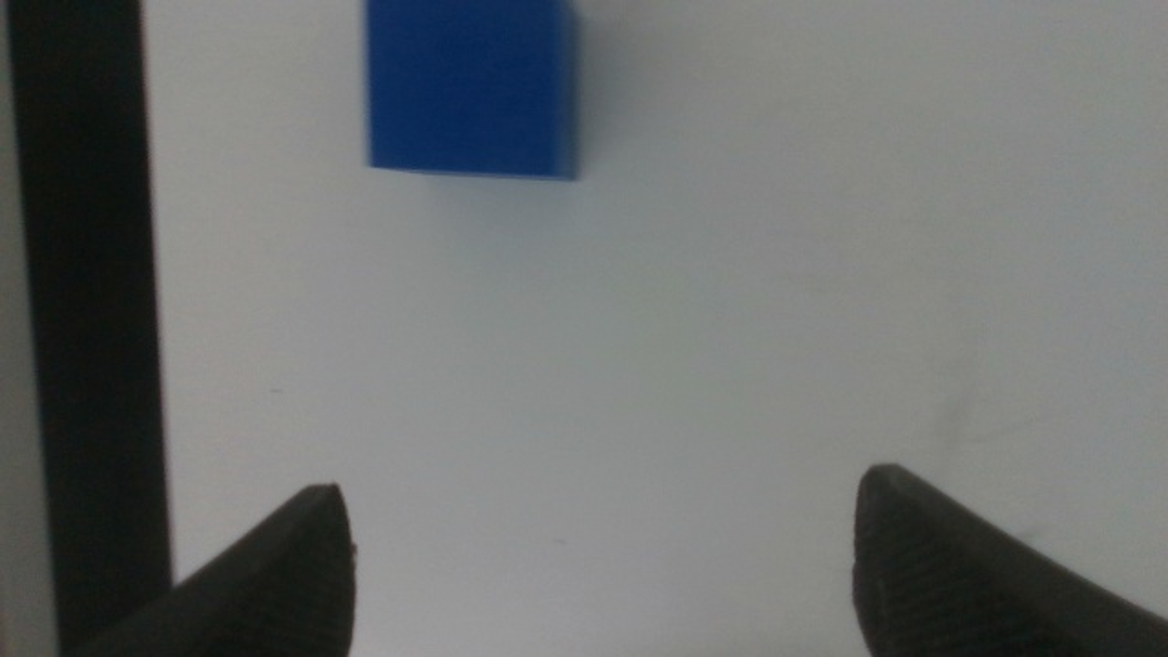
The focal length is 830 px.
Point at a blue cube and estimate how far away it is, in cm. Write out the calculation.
Position in the image: (471, 57)
Endpoints: (369, 89), (573, 89)
Apparent size = 573 − 369 = 204 px
Real size ≈ 5.3 cm
Distance from the camera = focal length × real size / apparent size = 830 × 5.3 / 204 = 21.6 cm
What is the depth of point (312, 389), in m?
0.284
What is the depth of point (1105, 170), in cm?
24.6
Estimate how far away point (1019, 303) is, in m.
0.254
